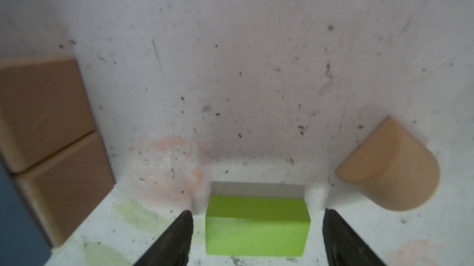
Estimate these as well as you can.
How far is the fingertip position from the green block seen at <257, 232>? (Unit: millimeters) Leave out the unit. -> 5
